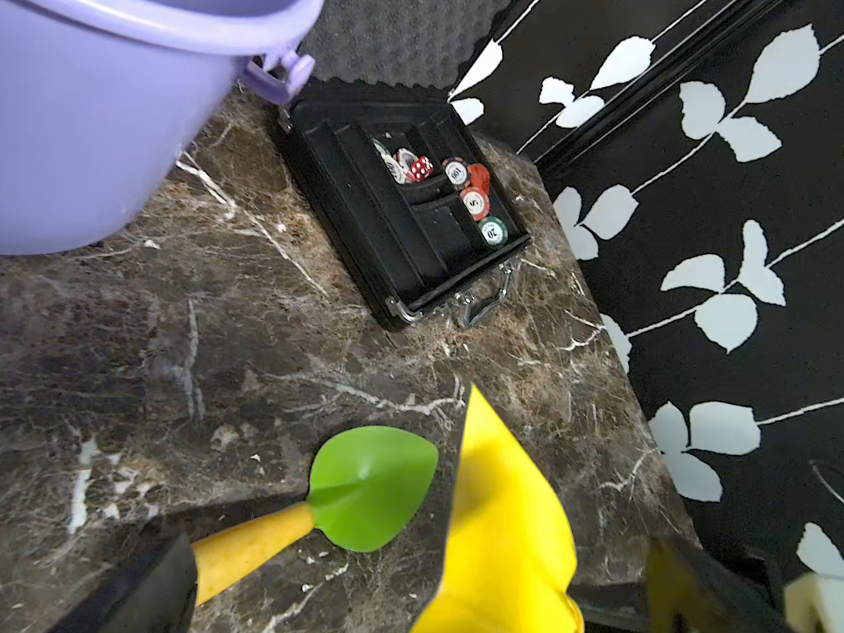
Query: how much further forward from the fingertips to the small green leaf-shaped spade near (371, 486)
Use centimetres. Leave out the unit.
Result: 16.5
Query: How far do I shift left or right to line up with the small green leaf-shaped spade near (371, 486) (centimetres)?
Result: left: 3.1
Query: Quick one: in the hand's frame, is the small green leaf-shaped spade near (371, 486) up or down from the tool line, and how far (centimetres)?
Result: down: 16.6
